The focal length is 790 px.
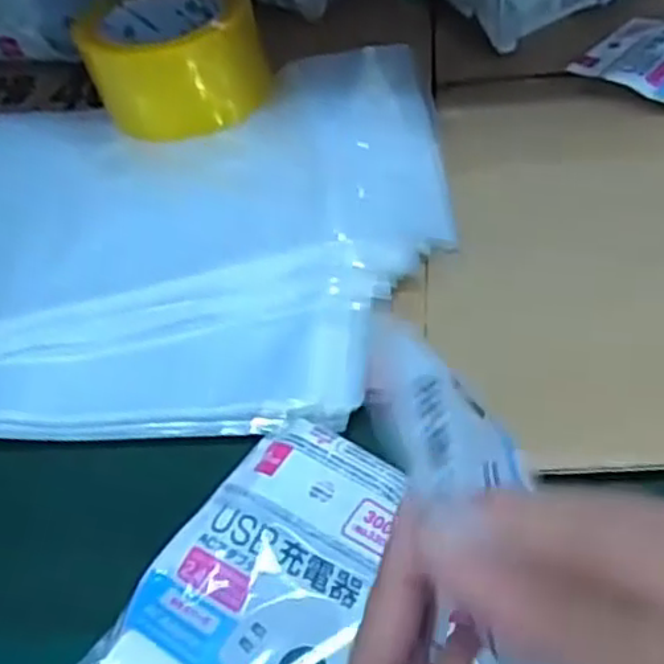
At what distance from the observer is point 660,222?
0.484 meters

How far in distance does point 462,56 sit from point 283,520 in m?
0.391

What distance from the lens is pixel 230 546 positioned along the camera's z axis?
0.310m

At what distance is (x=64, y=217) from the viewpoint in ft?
1.687

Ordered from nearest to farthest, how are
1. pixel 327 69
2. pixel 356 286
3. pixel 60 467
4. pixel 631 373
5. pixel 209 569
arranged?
pixel 209 569 → pixel 356 286 → pixel 631 373 → pixel 327 69 → pixel 60 467

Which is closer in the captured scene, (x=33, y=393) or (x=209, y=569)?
(x=209, y=569)

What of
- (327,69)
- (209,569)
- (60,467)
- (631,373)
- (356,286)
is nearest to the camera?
(209,569)

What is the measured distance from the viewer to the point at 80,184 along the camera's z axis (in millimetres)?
535

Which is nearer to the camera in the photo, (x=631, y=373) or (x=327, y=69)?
(x=631, y=373)

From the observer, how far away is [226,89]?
54.3 cm

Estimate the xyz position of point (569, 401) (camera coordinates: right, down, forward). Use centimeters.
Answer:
(15.4, 4.5, 49.2)

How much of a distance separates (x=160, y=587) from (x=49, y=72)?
0.431 m

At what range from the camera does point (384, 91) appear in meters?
0.524

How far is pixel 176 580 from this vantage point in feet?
1.023

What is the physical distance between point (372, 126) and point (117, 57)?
15.8 centimetres

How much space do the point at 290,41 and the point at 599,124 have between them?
223 millimetres

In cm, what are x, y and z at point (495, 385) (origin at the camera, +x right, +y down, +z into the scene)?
(10.5, 3.4, 49.4)

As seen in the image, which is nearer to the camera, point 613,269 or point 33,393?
point 33,393

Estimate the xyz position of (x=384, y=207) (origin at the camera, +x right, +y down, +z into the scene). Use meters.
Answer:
(0.031, -0.068, 0.446)

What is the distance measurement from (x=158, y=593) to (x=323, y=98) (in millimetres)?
337

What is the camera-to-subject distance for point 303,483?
0.314m

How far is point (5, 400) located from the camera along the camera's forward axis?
428mm

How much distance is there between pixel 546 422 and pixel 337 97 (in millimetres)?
247
